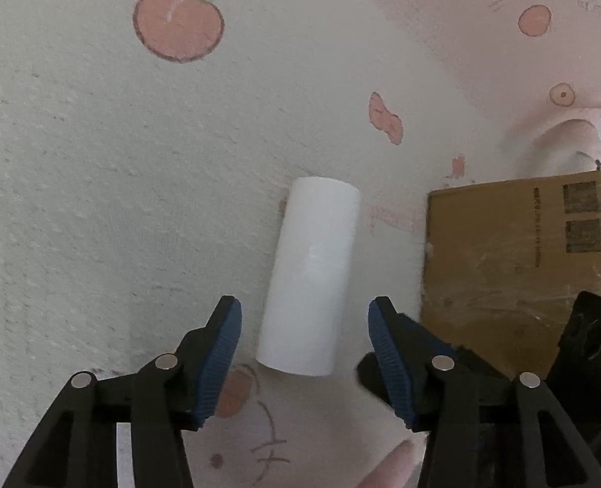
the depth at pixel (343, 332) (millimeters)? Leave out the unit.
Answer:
199
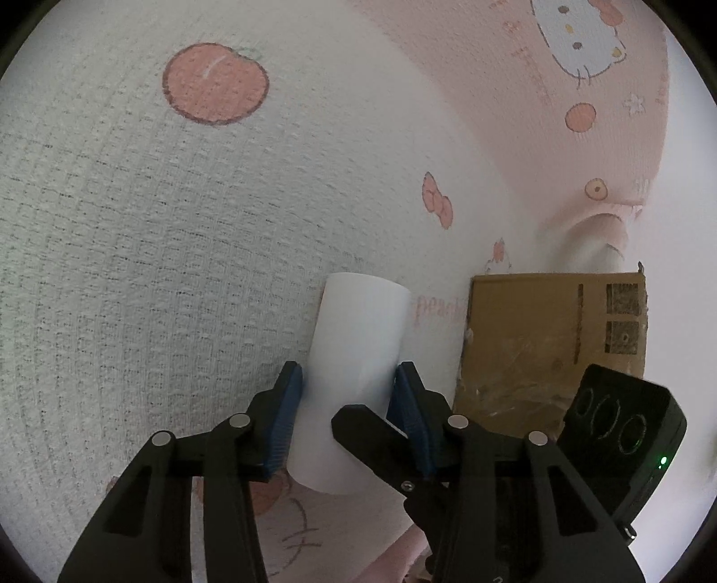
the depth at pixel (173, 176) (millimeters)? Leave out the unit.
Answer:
78
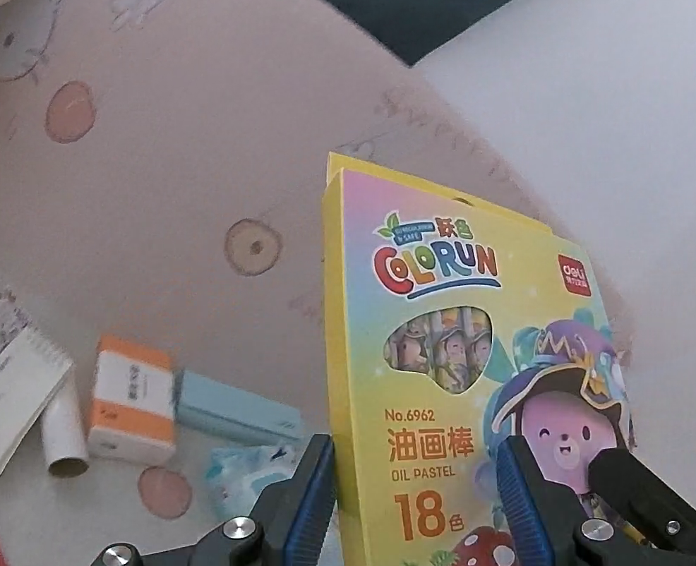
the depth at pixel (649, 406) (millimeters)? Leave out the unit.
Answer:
643
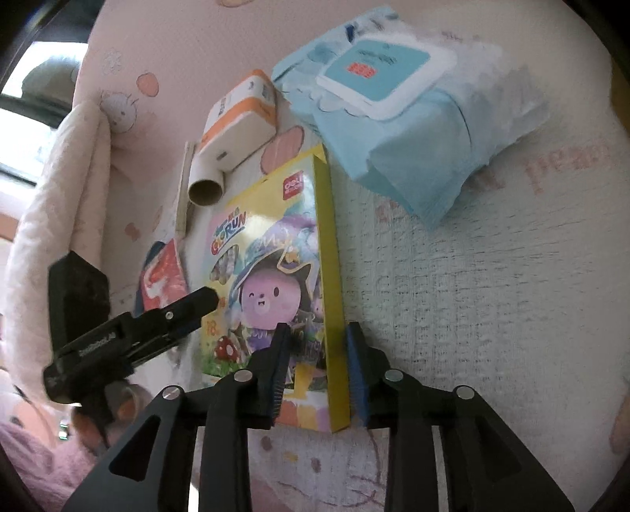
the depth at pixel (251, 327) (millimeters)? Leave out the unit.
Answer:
138
